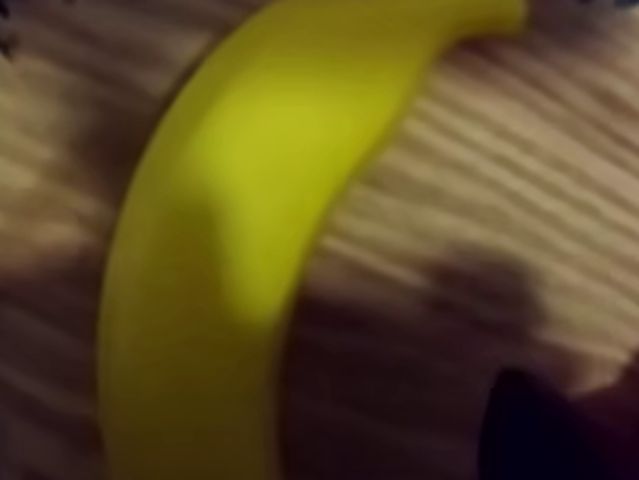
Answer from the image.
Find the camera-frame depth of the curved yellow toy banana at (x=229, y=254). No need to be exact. 12 centimetres
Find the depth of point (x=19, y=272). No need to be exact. 15 centimetres
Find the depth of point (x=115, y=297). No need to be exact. 13 centimetres
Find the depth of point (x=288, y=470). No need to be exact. 16 centimetres
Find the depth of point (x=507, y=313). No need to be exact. 16 centimetres
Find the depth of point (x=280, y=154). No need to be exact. 12 centimetres
